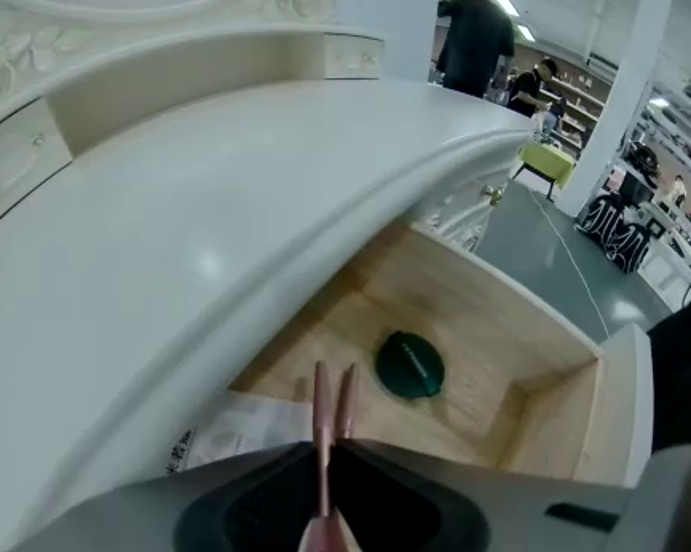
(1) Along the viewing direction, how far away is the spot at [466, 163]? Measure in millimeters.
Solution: about 161 millimeters
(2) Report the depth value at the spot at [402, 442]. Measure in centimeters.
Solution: about 14.3 centimeters
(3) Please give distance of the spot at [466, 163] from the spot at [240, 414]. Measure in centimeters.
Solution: about 24.0 centimeters
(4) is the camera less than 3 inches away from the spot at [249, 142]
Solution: nope
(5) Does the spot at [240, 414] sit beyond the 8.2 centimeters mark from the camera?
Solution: yep
